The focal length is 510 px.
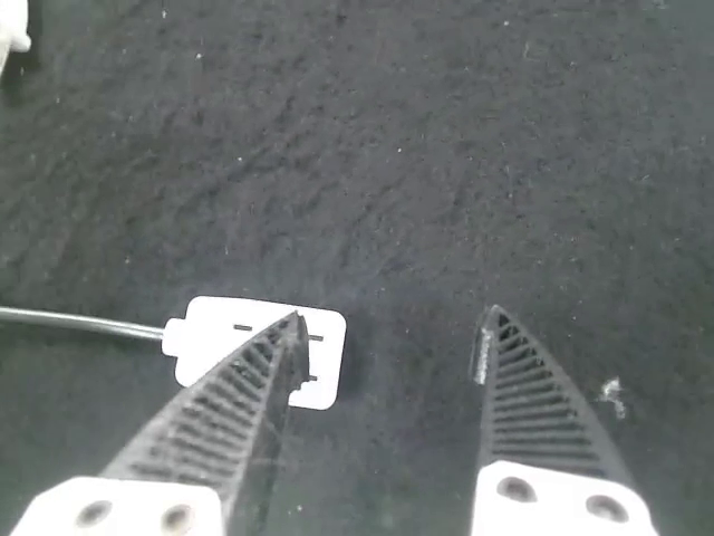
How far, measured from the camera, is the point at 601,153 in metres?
0.193

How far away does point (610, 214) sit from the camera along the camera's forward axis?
0.616 feet

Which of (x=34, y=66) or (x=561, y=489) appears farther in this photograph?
(x=34, y=66)

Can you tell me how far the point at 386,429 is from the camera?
16.8 centimetres

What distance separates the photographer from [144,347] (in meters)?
0.172

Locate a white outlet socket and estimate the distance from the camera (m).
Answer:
(206, 326), 0.156 m

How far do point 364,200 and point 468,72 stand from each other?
0.220 feet

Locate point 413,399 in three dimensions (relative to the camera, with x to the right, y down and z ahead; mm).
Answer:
(21, 47, 170)

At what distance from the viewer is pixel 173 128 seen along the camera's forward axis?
188mm

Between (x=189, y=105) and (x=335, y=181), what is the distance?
0.204 ft

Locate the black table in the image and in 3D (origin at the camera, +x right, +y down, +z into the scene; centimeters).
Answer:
(446, 134), at (3.6, -4.8, 19.2)

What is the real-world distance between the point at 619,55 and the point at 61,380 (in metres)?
0.239

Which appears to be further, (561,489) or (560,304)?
(560,304)

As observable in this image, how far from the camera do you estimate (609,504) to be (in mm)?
75

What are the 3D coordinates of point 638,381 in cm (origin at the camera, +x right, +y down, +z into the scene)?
(9.9, 4.1, 17.5)

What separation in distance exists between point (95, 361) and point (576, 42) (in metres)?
0.215

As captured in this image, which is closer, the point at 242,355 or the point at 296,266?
the point at 242,355

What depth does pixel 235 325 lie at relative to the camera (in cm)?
15.7

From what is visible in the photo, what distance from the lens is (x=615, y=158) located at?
0.632 ft
